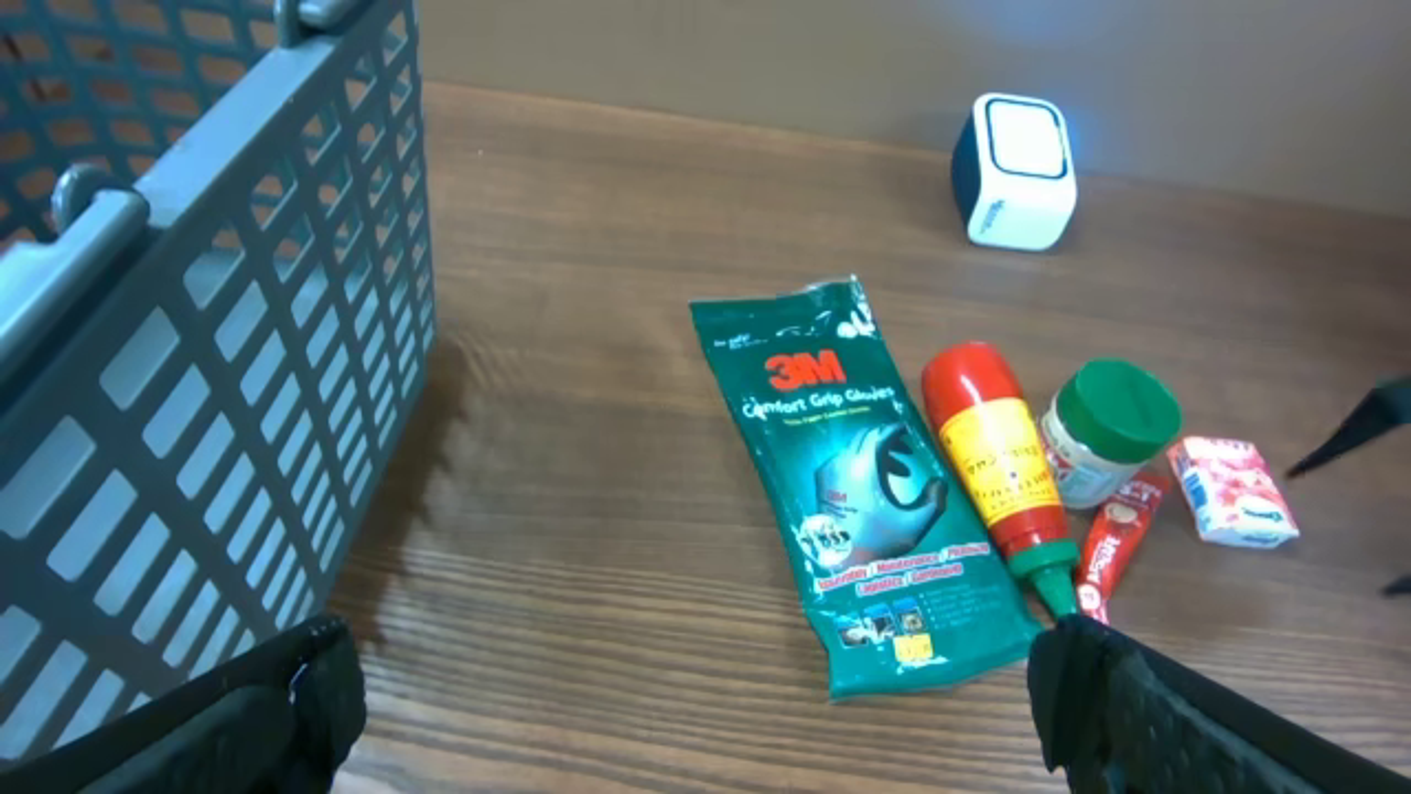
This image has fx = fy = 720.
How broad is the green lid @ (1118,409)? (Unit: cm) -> 6.3 cm.
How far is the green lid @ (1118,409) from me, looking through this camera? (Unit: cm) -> 42.6 cm.
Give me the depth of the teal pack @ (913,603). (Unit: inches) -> 15.5 in.
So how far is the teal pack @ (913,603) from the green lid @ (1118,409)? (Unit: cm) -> 17.3 cm.
